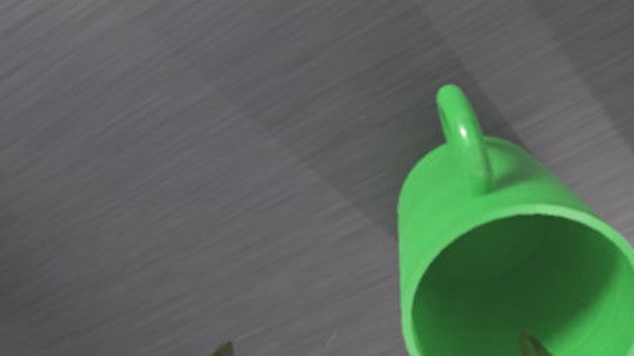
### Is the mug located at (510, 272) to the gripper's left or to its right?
Right.

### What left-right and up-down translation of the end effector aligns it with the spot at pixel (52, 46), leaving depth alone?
16.7 cm left, 7.7 cm up.

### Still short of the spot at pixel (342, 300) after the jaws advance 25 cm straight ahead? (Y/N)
N.

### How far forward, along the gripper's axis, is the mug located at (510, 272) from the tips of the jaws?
13.5 cm.

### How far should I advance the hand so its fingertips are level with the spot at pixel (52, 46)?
15.1 cm.

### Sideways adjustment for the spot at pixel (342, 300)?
1.6 cm left.

